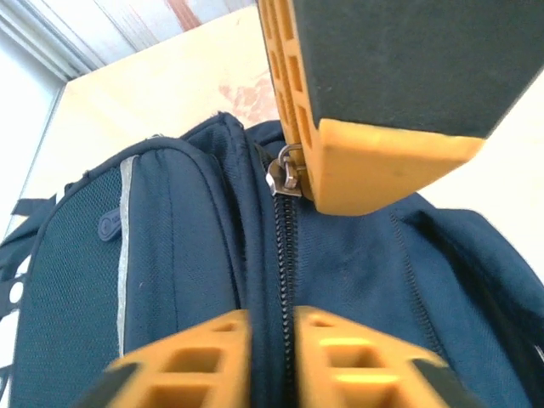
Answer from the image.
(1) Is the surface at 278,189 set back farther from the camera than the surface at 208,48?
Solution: no
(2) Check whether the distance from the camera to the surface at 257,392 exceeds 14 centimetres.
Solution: no
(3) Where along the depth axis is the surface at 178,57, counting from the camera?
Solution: roughly 48.0 centimetres
